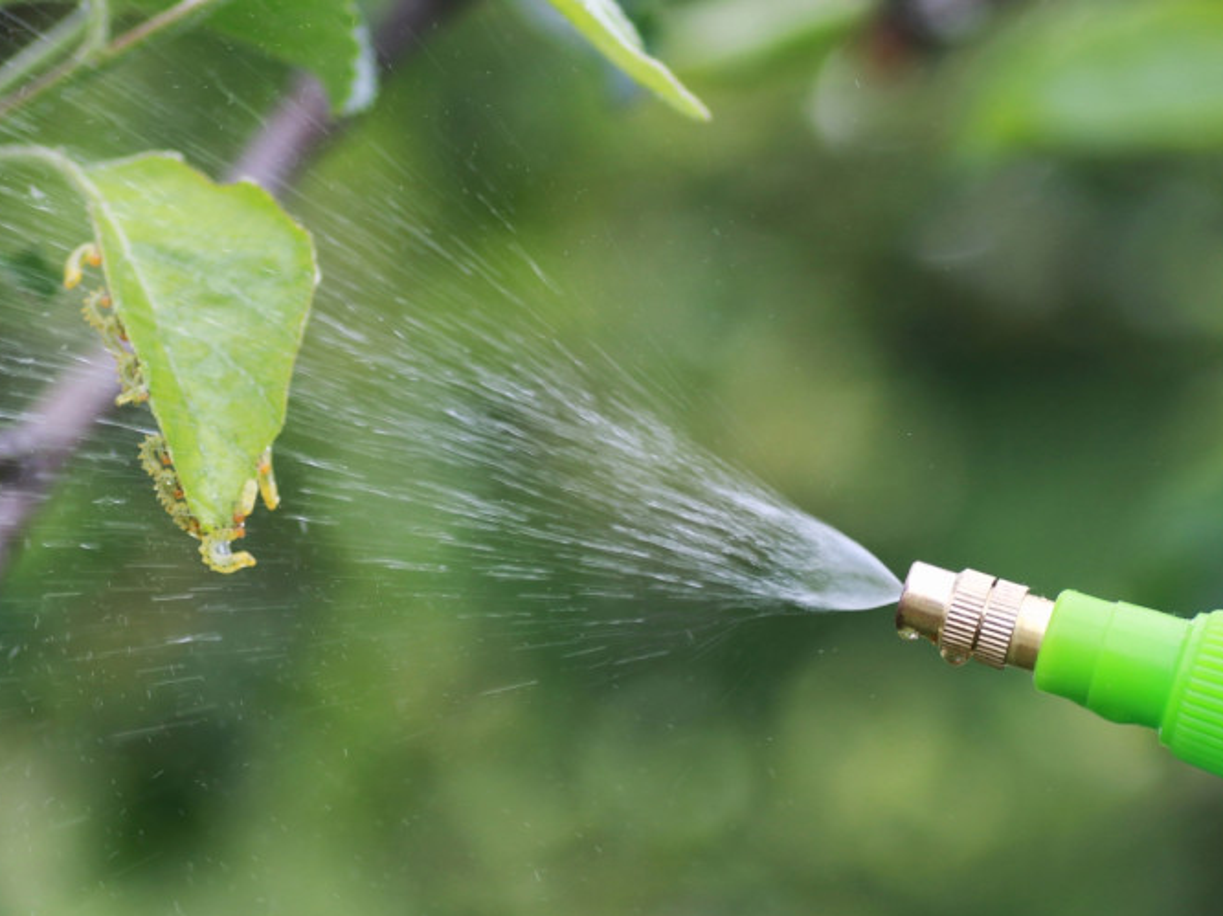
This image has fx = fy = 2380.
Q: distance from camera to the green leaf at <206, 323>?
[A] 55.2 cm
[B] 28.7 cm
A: [B]
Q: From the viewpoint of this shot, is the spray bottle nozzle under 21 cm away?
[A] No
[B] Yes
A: [A]
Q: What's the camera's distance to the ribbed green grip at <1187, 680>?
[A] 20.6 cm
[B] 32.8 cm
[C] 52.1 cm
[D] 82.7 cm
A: [B]
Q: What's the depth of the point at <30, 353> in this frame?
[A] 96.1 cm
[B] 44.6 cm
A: [B]
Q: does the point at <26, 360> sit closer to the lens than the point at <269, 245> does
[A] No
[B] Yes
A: [A]
